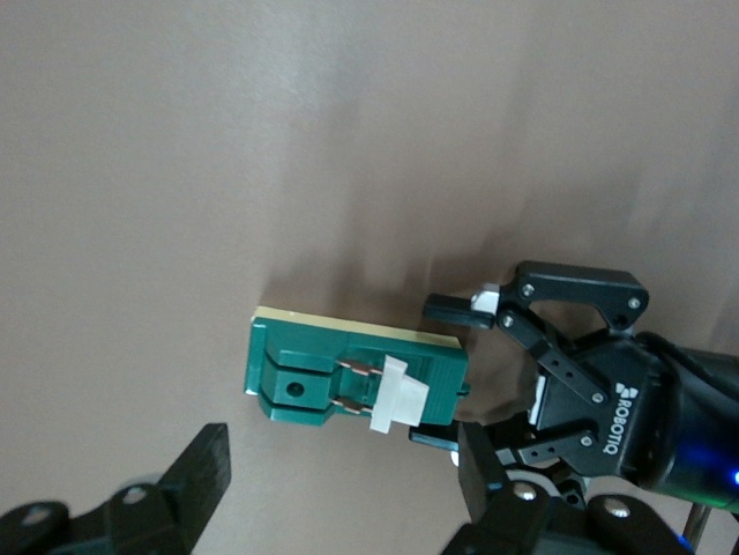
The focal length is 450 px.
Is the separation between the switch near <346, 376> and the camera under 40 cm? Yes or no?
Yes.
How far does the spot at pixel <644, 160> sit from the switch near <346, 376>? A rough figure will do.
Roughly 20 cm.
Let me know the depth of the spot at pixel <213, 39>. A rough figure will do.
Roughly 21 cm.
how far away is the spot at pixel <408, 369> from the spot at pixel <443, 49>
A rough figure will do.
Roughly 16 cm.
Camera-to-spot at pixel <408, 369> range? A rough figure will do.
Roughly 24 cm.
Find the real distance, not the image one, between the spot at pixel <531, 241> and the spot at pixel <261, 118>. A rough figure will do.
Roughly 16 cm.
what is distance of the spot at pixel <430, 52> to the camera
A rough figure will do.
Roughly 22 cm.
Does the spot at pixel <261, 118> lie beyond 46 cm of the camera? Yes or no?
No.
